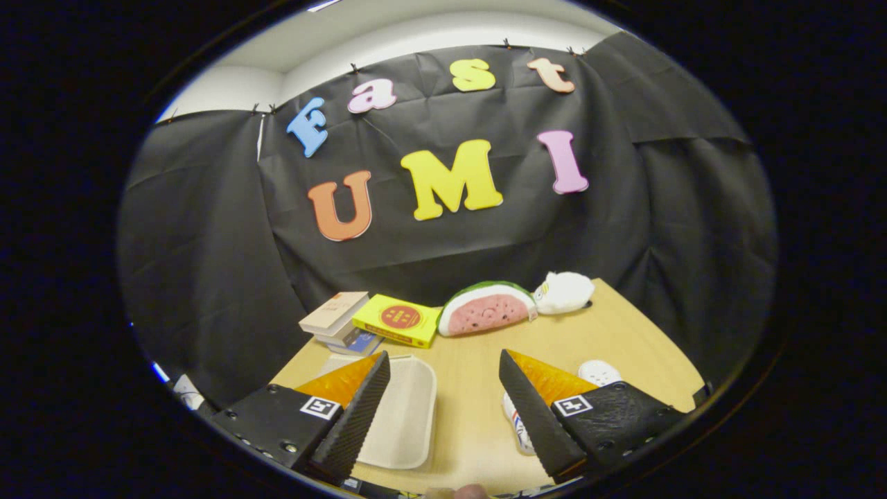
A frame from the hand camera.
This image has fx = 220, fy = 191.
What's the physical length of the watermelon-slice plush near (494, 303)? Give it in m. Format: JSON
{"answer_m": 0.281}
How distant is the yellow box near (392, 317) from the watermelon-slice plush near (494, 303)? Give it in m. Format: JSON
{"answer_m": 0.310}
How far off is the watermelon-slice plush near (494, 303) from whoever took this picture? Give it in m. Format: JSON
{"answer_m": 0.611}
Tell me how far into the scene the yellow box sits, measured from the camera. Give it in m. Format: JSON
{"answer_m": 0.646}
